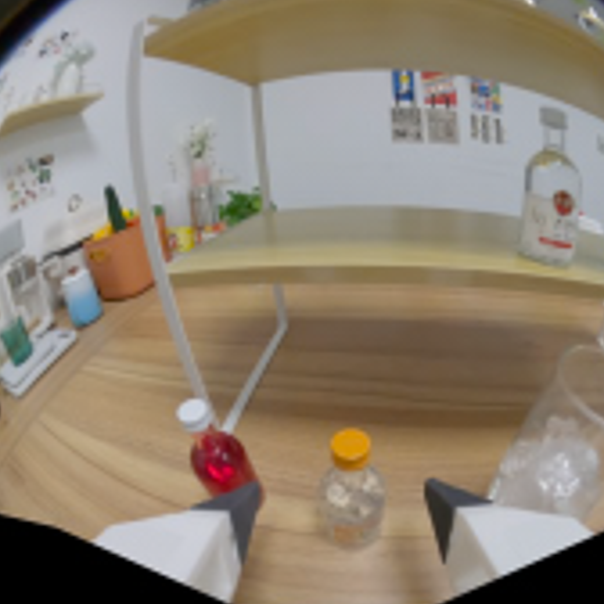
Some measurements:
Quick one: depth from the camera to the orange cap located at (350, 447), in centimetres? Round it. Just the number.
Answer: 13
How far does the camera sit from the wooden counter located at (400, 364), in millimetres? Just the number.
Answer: 327
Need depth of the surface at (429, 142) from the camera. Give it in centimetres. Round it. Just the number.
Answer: 161
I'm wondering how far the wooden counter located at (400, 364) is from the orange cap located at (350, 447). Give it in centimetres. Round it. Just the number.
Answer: 22
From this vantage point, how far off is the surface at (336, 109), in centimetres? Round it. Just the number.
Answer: 167
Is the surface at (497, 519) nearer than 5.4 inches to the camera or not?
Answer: yes
